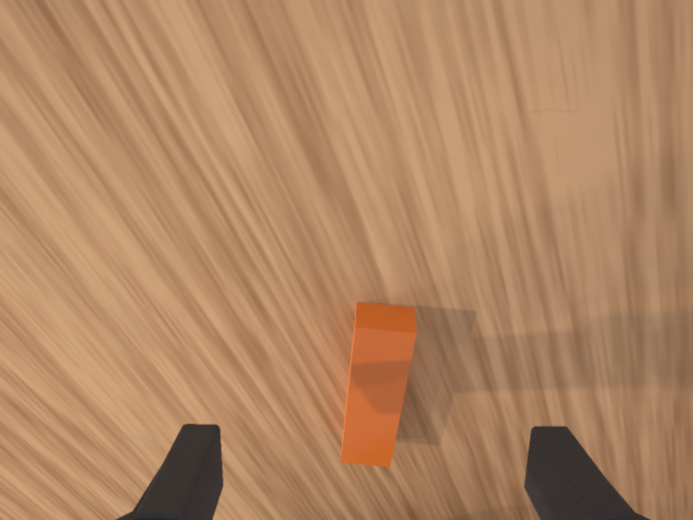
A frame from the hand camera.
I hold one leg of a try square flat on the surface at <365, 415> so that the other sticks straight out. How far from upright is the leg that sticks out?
0°

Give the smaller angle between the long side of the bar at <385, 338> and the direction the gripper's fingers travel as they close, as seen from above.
87°

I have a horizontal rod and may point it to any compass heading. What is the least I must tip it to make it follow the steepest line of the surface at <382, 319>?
90°

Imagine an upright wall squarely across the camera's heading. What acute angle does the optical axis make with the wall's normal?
57°

